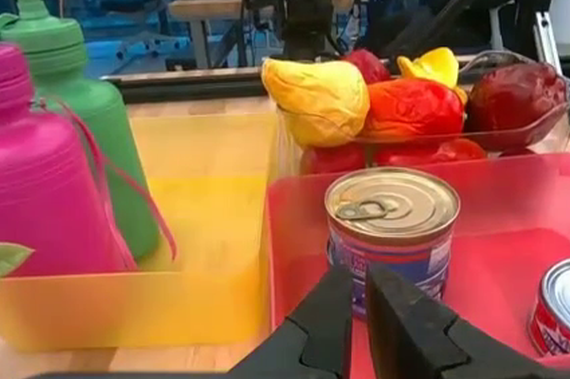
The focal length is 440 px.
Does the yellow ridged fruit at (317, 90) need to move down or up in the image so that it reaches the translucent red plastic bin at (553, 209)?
down
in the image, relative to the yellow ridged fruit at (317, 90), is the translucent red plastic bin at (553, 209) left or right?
right
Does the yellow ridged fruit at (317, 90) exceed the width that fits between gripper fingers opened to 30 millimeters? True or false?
true
